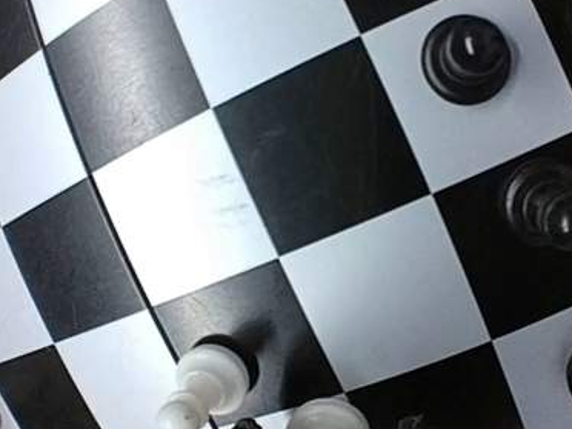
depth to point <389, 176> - 94 millimeters.
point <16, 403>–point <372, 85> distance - 126 millimeters.
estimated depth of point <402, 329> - 99 millimeters.
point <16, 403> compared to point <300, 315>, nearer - Point <300, 315>.
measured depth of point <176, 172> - 104 millimeters.
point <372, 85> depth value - 92 millimeters.
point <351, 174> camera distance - 96 millimeters.
